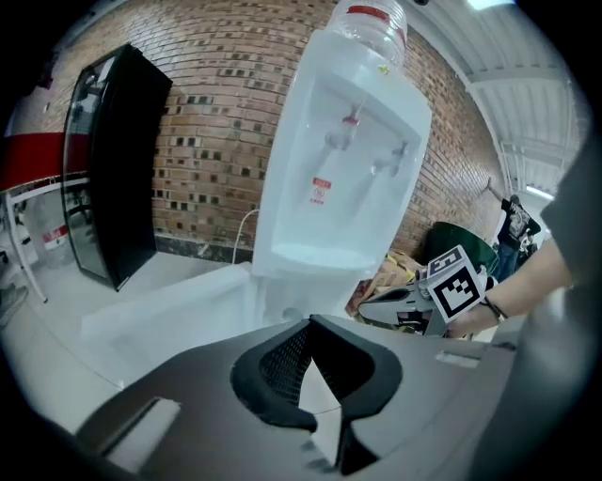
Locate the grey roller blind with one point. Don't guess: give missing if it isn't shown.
missing
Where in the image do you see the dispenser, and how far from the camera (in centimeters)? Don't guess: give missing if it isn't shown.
x=338, y=169, 21.9 cm
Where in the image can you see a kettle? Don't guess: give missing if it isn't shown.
missing
